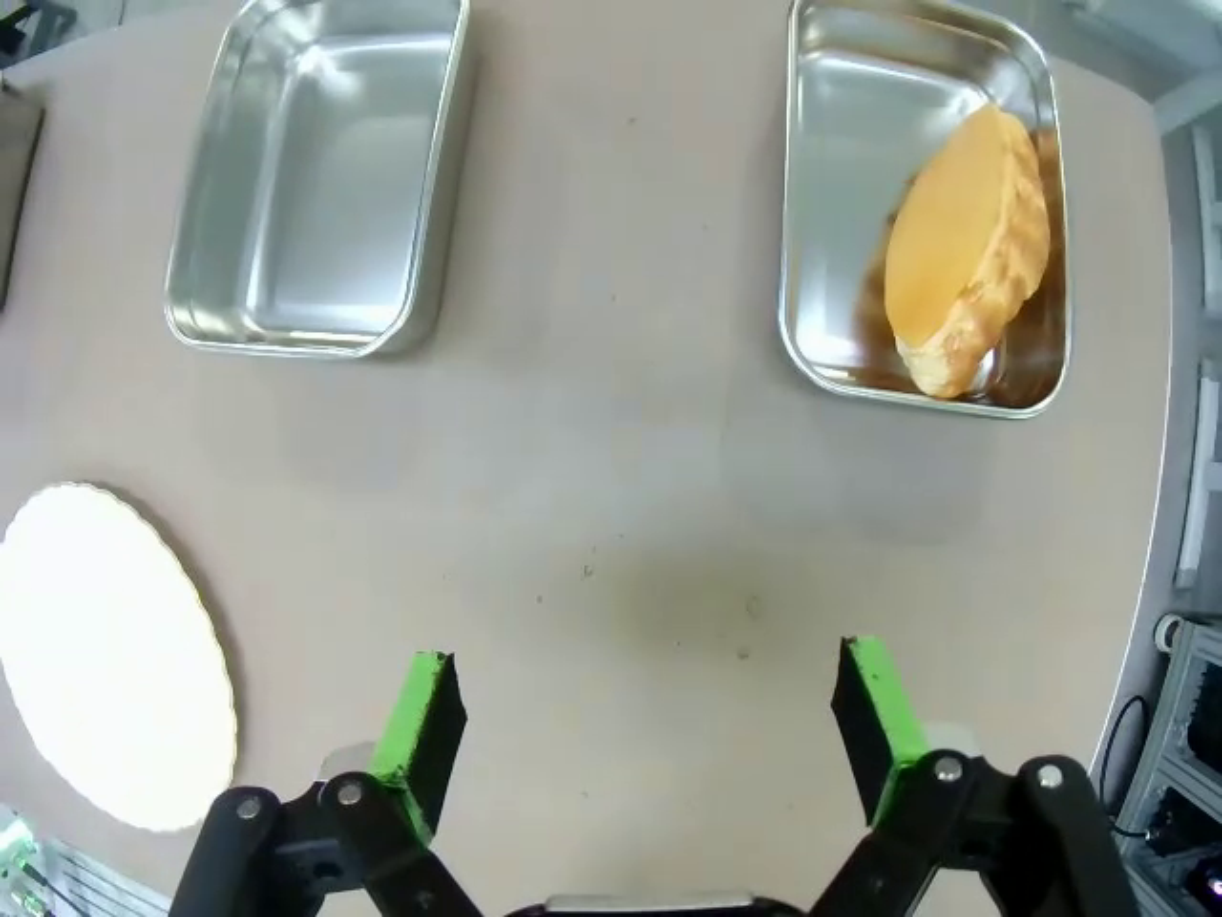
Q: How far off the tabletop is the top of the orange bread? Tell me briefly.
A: It reaches 7.3 centimetres.
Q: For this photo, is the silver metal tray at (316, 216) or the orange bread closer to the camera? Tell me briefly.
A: Looks like the orange bread.
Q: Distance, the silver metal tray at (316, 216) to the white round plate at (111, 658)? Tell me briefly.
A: About 28.3 centimetres.
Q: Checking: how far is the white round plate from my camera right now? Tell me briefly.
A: That's 32.6 centimetres.
